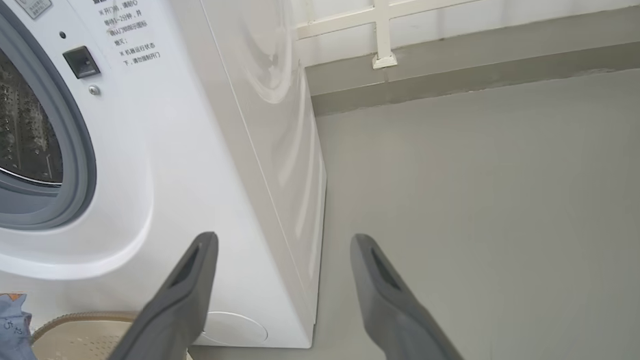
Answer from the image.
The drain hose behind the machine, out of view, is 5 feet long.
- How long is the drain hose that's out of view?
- 5 feet
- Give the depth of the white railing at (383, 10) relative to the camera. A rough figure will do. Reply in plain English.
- About 97 centimeters.
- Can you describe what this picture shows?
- A two-fingered gripper is held in front of a white front-loading washing machine on a plain grey floor, with a beige basket at the lower left and a white railing along the wall at the top.
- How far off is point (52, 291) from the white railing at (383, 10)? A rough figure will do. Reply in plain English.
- Close to 99 centimeters.
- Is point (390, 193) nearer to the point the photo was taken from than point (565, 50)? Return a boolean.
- True
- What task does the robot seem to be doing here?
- Probably handling laundry
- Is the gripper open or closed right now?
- Open
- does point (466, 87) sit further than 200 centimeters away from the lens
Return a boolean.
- False
